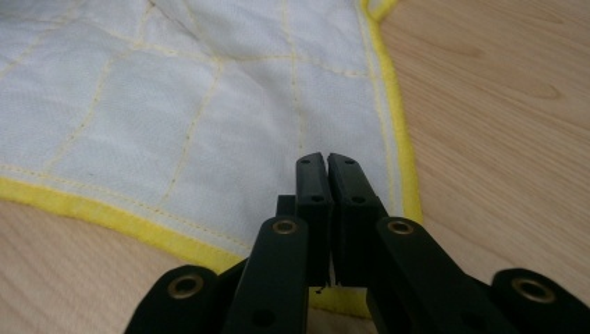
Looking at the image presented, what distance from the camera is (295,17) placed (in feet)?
0.541

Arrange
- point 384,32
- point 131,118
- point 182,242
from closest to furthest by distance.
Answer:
point 182,242 → point 131,118 → point 384,32

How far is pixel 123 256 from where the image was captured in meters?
0.100

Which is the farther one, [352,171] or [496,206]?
[496,206]

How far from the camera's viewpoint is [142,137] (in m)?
0.106

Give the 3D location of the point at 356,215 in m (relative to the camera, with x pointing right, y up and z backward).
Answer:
(0.015, -0.012, -0.075)

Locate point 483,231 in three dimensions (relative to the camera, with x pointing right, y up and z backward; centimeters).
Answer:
(6.9, -2.4, -11.0)

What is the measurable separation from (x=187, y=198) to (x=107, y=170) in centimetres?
2.8

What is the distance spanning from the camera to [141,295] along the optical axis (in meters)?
0.095

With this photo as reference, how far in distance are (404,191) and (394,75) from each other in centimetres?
6.3

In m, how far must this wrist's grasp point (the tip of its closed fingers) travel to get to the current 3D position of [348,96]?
0.042

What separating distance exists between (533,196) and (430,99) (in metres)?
0.058

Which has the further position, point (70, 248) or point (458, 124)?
point (458, 124)

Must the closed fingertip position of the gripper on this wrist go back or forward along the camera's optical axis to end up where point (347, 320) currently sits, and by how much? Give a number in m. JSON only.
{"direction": "back", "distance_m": 0.034}

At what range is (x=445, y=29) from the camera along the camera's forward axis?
170 mm

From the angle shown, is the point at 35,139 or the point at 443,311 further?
the point at 35,139

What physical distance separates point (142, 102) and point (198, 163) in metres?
0.041

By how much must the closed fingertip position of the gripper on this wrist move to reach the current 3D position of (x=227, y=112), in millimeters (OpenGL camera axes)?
(-35, 28, -4)

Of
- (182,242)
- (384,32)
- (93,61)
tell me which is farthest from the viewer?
(384,32)

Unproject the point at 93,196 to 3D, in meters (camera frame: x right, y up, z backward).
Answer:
(-0.065, -0.010, -0.097)

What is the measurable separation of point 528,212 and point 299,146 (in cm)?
9.1

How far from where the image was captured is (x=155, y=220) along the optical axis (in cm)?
9.3

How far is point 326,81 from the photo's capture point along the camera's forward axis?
0.133 meters

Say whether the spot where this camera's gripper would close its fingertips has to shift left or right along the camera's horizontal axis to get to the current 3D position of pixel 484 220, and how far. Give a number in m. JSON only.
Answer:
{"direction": "right", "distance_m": 0.062}

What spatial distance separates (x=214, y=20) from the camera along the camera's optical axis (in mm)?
151

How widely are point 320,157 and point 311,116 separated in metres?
0.024

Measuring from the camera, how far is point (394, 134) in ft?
0.426
